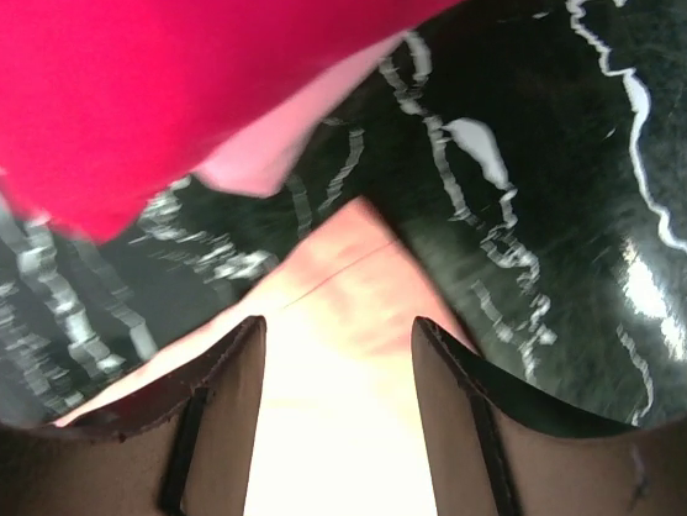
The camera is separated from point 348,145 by 170 mm.
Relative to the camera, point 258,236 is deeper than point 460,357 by 91 mm.
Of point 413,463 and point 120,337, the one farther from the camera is point 120,337.
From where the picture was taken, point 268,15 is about 96 mm away.
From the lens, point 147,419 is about 75 mm away.
